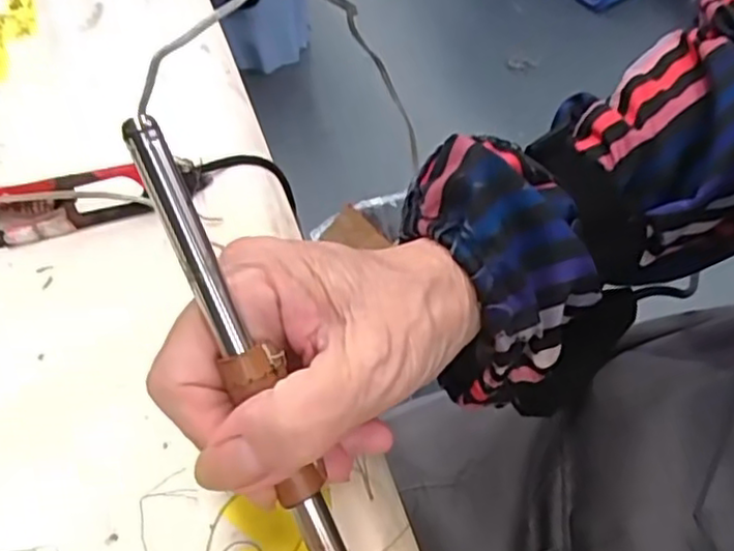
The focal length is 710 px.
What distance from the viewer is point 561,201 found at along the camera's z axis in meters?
0.248

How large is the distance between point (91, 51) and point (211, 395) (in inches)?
9.86

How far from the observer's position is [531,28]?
1297 mm

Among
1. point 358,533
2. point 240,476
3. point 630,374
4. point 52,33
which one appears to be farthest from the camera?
point 52,33

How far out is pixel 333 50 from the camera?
131.6cm

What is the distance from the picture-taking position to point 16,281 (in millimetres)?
281

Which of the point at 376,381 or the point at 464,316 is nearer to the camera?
the point at 376,381

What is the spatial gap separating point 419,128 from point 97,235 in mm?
1004

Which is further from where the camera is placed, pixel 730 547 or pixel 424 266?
pixel 730 547

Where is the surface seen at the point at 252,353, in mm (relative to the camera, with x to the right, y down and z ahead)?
(-29, 21, 180)

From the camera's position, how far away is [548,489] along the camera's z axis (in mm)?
323

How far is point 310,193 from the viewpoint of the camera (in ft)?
4.703

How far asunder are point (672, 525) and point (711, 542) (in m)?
0.017

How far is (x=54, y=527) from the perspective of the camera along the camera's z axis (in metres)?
0.220

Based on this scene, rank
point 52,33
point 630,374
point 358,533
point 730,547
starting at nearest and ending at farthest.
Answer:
point 358,533 < point 730,547 < point 630,374 < point 52,33

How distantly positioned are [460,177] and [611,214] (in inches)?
2.85

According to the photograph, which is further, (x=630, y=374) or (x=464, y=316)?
(x=630, y=374)

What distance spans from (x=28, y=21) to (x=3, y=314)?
175 millimetres

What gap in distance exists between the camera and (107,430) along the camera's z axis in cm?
24.0

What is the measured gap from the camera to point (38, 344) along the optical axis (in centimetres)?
26.3

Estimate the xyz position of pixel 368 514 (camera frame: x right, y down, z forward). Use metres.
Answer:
(0.000, 0.076, 0.215)

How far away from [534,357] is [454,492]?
120 mm

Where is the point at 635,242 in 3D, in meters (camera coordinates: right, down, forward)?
(0.100, -0.011, 0.266)
